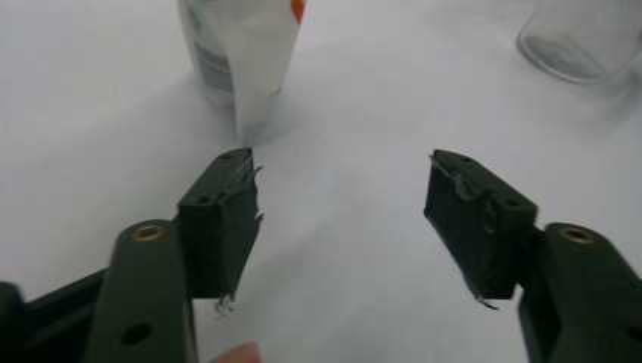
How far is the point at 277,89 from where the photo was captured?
16.9 centimetres

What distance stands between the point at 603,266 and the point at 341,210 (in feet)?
0.346

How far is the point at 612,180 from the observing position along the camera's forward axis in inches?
7.92

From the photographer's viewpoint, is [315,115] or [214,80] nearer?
[214,80]

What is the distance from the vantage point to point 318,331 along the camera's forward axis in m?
0.126

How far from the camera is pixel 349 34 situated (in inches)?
9.77

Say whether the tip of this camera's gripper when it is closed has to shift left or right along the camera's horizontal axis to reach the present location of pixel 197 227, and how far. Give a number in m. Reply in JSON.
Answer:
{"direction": "left", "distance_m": 0.033}

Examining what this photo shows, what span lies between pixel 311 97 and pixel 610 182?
0.626ft

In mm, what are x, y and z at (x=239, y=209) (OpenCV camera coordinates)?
(-21, 7, 86)

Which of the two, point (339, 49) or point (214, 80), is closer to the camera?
point (214, 80)

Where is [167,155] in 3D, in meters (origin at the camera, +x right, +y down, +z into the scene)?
(-0.075, -0.013, 0.161)

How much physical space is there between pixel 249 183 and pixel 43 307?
51 millimetres

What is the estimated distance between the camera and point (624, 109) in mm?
249

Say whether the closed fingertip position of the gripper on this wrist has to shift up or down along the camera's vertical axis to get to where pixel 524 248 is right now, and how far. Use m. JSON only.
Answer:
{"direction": "down", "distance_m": 0.020}

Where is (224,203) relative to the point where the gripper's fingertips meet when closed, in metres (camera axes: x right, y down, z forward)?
(-0.027, 0.010, -0.032)

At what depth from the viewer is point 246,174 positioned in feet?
0.305

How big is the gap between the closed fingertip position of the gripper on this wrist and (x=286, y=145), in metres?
0.073

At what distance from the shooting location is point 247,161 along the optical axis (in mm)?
97

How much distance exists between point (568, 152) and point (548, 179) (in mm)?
35

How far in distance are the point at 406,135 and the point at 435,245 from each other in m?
0.070

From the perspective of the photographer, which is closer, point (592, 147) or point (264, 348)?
point (264, 348)

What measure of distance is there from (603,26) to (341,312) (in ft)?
0.857

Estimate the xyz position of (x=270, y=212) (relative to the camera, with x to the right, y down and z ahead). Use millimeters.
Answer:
(-23, 14, 152)

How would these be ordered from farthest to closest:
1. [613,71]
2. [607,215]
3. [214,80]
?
[613,71] > [607,215] > [214,80]

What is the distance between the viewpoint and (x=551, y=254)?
0.215 feet

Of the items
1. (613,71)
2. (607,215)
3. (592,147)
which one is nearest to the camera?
(607,215)

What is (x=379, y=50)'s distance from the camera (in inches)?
9.50
